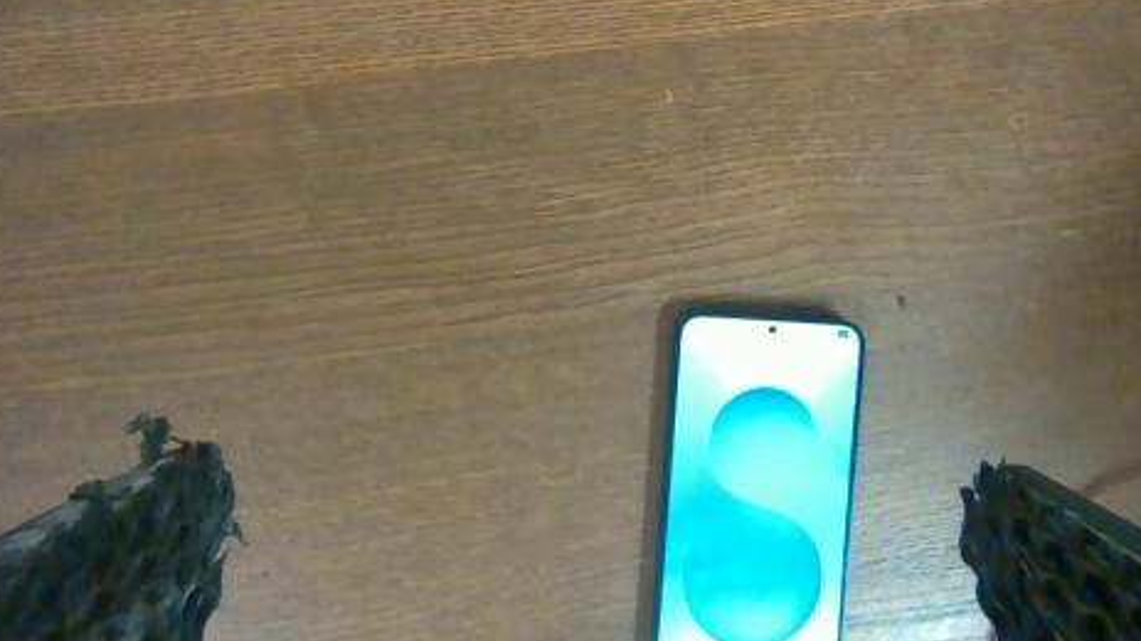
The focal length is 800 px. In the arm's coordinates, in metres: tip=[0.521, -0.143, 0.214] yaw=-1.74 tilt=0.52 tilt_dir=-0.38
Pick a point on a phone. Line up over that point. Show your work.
Phone: at (757, 484)
Where the gripper would land: (543, 331)
Offset right in the picture ≈ 0.085 m
Offset up in the picture ≈ -0.059 m
Picture right, in the arm's axes = (cos(yaw), sin(yaw)) = (cos(-1.74), sin(-1.74)) = (-0.168, -0.986)
Picture up, in the arm's axes = (-sin(yaw), cos(yaw)) = (0.986, -0.168)
Move = offset right × picture right + offset up × picture up = 0.085 × (-0.168, -0.986) + (-0.059) × (0.986, -0.168) = (-0.072, -0.074) m
New position = tip + move = (0.521, -0.143) + (-0.072, -0.074) = (0.449, -0.217) m
Length of the move = √((-0.072)² + (-0.074)²) = 0.103 m
Already lined up (within 0.02 m)? 0.103 ≥ 0.02, so no
